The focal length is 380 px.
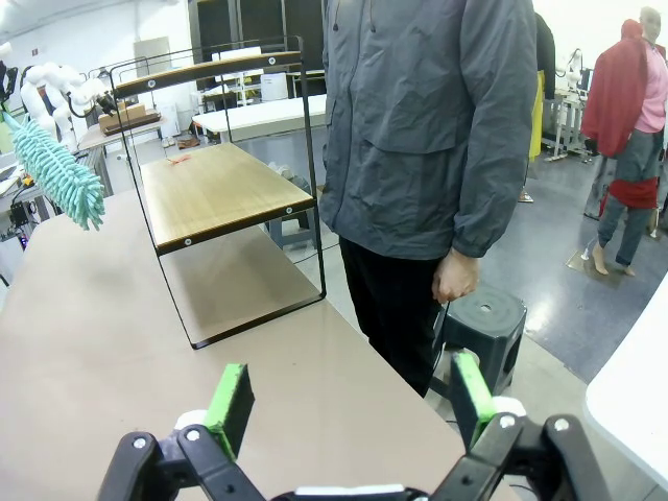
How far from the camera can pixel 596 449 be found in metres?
0.978

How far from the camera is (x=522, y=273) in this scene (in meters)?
1.864

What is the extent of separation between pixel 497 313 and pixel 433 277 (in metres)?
0.561

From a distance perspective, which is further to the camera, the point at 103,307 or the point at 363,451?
the point at 103,307

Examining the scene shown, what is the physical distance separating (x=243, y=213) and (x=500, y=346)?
0.915 m

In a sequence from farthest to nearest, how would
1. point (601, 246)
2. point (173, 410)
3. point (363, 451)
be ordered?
point (601, 246) → point (173, 410) → point (363, 451)

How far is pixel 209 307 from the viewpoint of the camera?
0.556 meters

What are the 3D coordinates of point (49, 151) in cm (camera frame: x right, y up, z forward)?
(-50.1, 19.1, 50.6)

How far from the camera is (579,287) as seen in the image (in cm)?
172.5

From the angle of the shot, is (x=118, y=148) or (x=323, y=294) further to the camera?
(x=118, y=148)

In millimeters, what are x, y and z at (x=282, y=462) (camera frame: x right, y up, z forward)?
(-52, -203, 338)

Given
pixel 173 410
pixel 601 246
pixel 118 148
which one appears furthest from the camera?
pixel 118 148

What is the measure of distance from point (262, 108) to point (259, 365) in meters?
1.991

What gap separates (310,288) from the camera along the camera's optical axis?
23.14 inches

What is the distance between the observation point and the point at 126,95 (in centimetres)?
30.0

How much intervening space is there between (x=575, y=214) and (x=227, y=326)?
9.143 ft

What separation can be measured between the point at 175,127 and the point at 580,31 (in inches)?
244.73

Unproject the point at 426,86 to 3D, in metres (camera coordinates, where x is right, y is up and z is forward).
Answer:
(0.133, 0.252, 0.492)

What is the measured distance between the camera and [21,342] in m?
0.480

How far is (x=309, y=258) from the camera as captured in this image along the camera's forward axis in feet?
7.432

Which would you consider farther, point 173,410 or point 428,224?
point 428,224

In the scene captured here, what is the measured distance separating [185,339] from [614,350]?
1724 millimetres

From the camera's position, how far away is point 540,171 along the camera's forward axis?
323.0 cm
